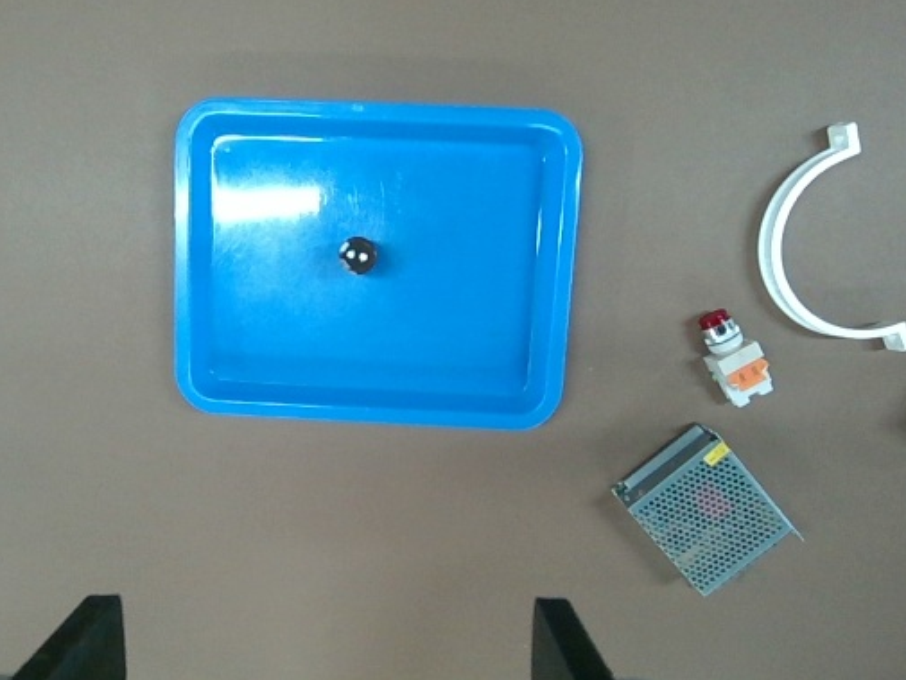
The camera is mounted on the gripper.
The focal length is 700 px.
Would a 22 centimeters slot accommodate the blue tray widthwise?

no

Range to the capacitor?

around 55.4 centimeters

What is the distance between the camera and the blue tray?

around 59.7 centimeters

